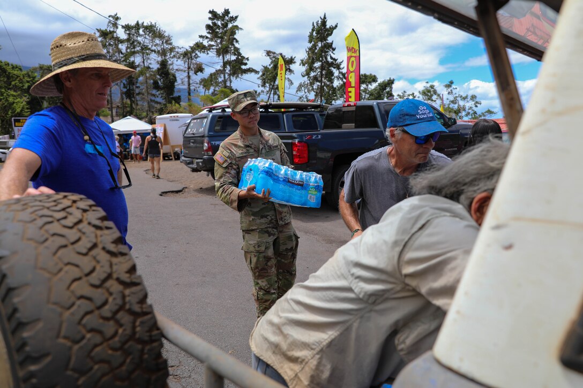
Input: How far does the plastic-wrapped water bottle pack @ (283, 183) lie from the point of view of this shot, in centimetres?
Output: Roughly 327.1 centimetres from the viewpoint.
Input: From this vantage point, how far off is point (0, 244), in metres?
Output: Its depth is about 1.662 metres.
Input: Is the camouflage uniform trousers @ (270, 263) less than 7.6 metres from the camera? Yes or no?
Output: Yes.
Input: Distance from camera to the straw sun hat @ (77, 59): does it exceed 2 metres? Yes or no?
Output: Yes.
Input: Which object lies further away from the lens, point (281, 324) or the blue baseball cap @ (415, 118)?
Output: The blue baseball cap @ (415, 118) is more distant.
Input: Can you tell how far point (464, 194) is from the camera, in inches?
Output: Around 73.1 inches.
